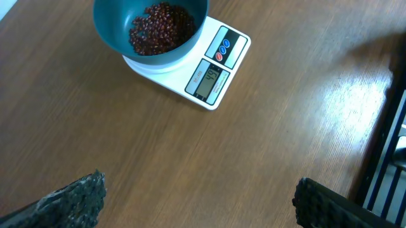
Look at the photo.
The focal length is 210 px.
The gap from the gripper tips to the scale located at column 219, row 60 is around 30 centimeters.
